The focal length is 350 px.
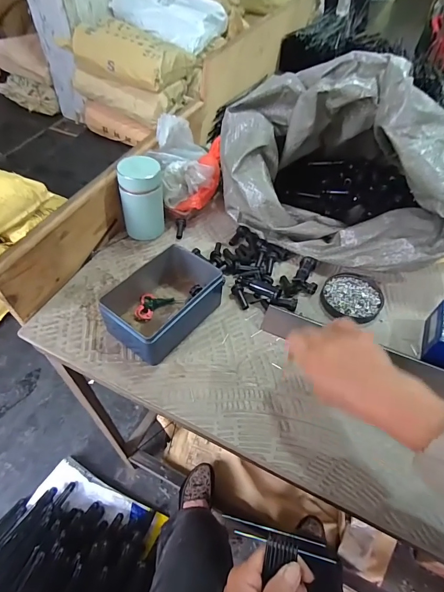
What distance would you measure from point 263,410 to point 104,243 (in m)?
0.377

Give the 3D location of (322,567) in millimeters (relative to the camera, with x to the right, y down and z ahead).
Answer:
(144, 393, 481)

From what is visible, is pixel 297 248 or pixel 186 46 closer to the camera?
pixel 297 248

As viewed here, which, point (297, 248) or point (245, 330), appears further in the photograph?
point (297, 248)

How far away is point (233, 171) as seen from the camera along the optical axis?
0.551 m

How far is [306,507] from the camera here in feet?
3.234

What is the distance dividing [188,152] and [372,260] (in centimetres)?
40.1

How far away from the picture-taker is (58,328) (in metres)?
0.475

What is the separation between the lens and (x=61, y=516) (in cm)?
91.1

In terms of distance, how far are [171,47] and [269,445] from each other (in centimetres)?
249.9

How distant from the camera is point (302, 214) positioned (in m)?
0.576

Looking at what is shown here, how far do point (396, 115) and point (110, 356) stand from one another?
46.3 centimetres

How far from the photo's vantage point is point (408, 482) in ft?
1.176

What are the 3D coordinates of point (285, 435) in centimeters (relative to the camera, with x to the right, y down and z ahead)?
(7.1, 16.1, 39.2)

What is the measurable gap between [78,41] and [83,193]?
2.336 meters

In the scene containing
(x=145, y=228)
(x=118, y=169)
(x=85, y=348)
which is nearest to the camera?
(x=85, y=348)

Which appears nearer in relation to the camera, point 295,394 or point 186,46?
point 295,394

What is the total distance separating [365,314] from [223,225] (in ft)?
0.926

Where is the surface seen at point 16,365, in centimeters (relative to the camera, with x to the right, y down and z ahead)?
(-83.0, 28.3, 134.6)

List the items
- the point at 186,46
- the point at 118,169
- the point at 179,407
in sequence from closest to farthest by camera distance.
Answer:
the point at 179,407, the point at 118,169, the point at 186,46

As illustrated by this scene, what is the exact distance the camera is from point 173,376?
1.421 ft

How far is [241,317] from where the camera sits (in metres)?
0.502

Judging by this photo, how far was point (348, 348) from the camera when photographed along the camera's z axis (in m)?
0.336
